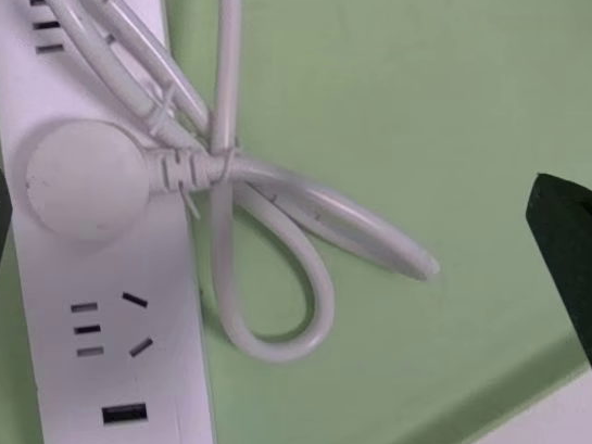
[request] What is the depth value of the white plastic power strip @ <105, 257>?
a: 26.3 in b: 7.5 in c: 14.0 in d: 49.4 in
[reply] b
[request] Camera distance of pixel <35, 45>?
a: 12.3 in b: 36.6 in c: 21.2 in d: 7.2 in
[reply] d
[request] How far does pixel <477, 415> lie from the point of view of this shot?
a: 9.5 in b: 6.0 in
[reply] a
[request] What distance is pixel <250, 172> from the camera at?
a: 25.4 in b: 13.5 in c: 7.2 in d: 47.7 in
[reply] c
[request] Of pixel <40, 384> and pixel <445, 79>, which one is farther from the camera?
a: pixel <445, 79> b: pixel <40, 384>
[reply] a
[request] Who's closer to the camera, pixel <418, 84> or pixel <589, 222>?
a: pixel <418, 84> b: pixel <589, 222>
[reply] b
